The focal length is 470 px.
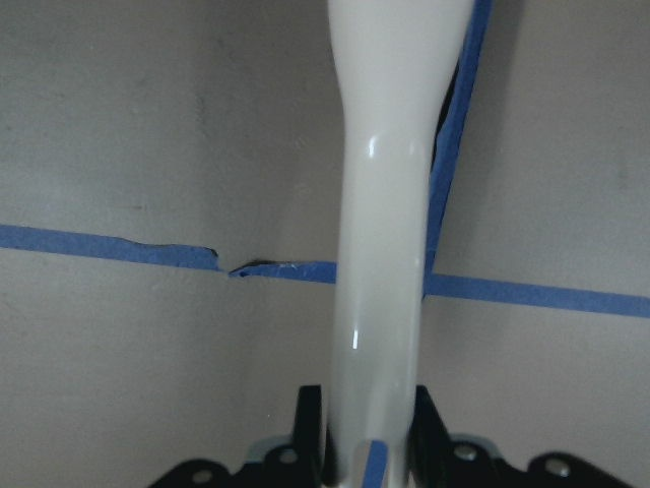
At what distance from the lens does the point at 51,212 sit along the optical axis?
18.4 cm

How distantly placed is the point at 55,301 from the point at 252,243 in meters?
0.088

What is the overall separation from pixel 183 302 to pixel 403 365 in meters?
0.114

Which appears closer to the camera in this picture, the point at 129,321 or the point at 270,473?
the point at 270,473

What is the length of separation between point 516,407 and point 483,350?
0.122 feet

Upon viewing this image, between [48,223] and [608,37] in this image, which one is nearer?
[608,37]

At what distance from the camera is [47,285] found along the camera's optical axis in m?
0.195

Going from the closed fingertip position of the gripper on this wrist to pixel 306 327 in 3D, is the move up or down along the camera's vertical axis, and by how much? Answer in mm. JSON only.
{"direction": "up", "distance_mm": 22}

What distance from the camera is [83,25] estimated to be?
0.161m

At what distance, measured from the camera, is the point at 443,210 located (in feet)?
0.612

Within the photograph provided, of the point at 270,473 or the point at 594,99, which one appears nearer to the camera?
the point at 270,473

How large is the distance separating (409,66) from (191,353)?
0.509ft

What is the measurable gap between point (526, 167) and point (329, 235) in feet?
0.264

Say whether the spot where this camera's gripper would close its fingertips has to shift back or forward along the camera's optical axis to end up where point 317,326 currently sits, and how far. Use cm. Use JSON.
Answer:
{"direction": "forward", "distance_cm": 4.4}

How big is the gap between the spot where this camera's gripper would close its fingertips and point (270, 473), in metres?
0.059

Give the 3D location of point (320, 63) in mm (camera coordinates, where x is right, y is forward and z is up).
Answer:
(-2, 167, 65)

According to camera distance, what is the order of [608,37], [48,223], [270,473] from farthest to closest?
[48,223] > [608,37] > [270,473]

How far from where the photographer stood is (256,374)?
213 millimetres

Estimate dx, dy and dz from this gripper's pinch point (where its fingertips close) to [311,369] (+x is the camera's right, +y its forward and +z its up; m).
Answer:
(-0.019, 0.052, 0.002)

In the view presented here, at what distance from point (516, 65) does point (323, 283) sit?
0.110m

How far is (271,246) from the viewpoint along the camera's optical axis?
0.627 ft

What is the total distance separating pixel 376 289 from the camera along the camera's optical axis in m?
0.115

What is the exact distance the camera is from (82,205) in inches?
7.22

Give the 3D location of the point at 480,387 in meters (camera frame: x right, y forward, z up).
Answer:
(0.071, 0.218, -0.066)

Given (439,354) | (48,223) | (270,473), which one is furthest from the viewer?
(439,354)

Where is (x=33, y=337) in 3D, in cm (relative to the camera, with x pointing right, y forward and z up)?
(-12.7, 20.4, -4.0)

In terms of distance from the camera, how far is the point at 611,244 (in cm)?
19.3
